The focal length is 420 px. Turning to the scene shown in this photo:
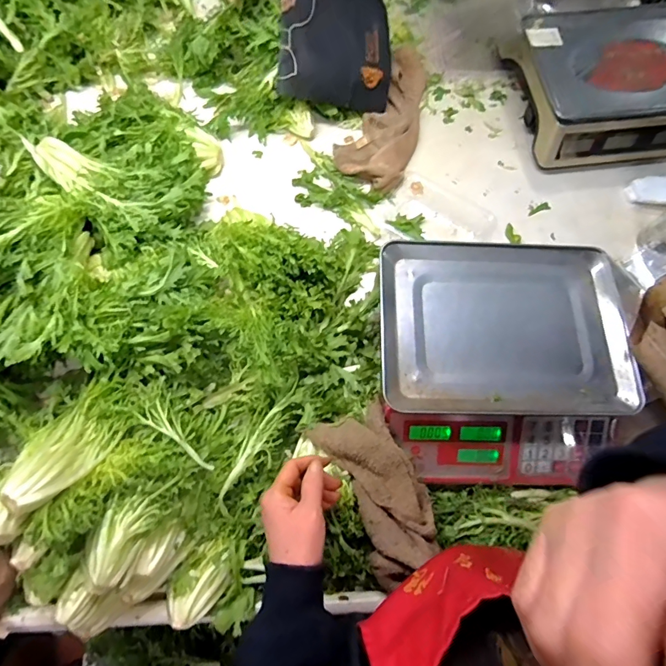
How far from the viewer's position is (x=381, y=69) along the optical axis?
75.6cm

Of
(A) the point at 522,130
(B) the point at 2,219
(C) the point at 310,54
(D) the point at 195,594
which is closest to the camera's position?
(D) the point at 195,594

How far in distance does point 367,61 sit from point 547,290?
1.677 feet

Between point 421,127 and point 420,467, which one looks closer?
point 420,467

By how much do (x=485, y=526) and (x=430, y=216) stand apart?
48.7 centimetres

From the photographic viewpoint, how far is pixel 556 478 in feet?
1.862

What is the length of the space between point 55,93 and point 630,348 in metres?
1.046

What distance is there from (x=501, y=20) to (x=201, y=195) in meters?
0.766

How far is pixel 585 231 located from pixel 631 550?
750 mm

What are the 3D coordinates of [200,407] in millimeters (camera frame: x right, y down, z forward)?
(-186, 104, 588)

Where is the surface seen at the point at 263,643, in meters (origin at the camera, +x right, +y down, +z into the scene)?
(-0.060, 0.269, 0.365)

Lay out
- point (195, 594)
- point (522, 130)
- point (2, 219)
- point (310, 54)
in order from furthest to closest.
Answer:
point (522, 130), point (310, 54), point (2, 219), point (195, 594)

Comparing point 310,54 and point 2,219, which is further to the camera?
point 310,54

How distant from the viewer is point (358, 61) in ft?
2.413

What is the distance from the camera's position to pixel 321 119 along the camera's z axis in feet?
2.585

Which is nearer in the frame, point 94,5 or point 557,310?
point 557,310

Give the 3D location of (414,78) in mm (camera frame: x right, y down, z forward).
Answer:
(159, -494, 818)

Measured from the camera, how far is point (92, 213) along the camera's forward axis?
0.625 m

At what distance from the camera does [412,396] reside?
1.717 feet

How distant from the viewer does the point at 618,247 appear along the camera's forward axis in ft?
2.389

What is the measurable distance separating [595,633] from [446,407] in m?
0.389

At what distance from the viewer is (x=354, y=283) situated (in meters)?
0.682

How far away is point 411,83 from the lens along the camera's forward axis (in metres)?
0.812
